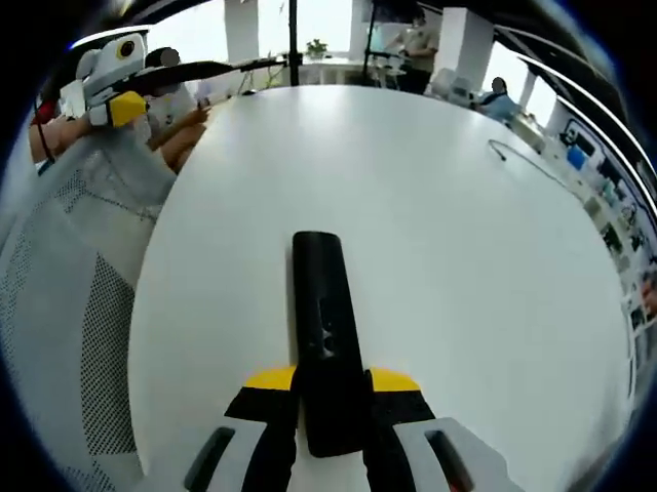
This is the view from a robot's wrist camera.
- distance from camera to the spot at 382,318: 14.1 centimetres
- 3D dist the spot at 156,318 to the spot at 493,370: 26.6 centimetres
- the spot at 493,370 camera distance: 11.6 centimetres
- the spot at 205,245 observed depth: 16.8 centimetres
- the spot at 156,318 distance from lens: 12.9 centimetres
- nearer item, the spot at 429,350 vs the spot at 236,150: the spot at 429,350
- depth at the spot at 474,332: 13.4 centimetres
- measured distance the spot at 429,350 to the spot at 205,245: 19.5 centimetres
